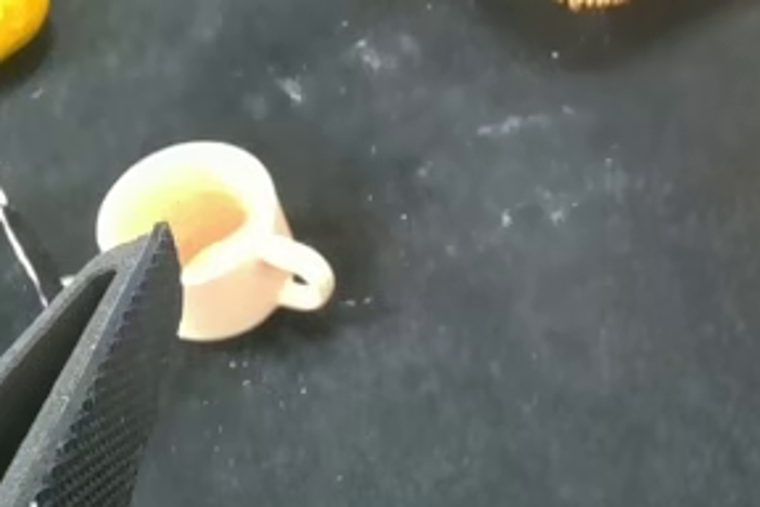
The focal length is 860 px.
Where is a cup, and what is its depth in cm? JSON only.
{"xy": [201, 188], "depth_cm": 27.6}
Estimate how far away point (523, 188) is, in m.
0.30
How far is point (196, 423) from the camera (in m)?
0.27
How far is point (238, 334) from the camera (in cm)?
28.2
